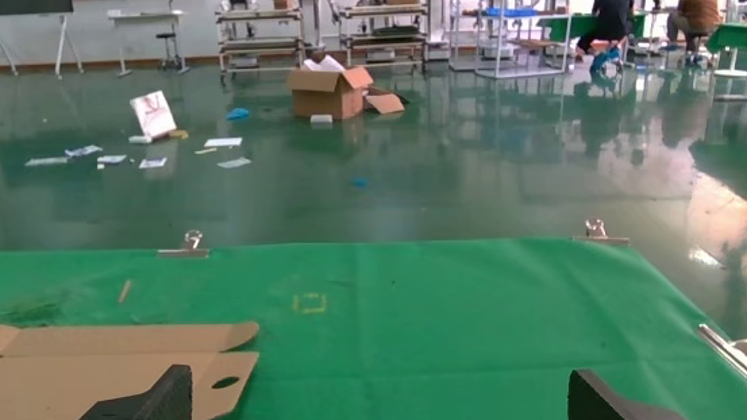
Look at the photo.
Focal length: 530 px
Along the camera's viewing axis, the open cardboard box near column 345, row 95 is 429.8 centimeters out.
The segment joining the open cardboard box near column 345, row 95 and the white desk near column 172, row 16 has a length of 310.2 centimeters.
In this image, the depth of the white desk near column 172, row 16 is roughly 629.1 centimeters.
